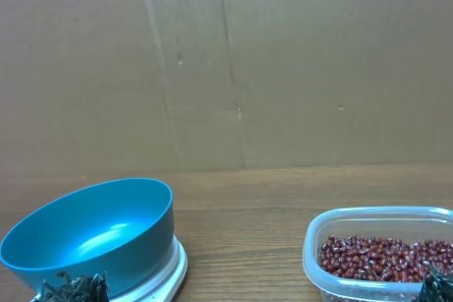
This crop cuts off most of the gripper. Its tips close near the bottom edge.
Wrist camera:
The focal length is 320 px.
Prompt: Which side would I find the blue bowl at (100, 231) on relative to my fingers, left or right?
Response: Left.

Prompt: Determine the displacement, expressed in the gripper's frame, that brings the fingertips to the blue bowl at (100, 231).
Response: Left by 21.0 centimetres; down by 16.0 centimetres; forward by 26.3 centimetres.

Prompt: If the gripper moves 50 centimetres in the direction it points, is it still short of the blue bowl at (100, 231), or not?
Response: No.

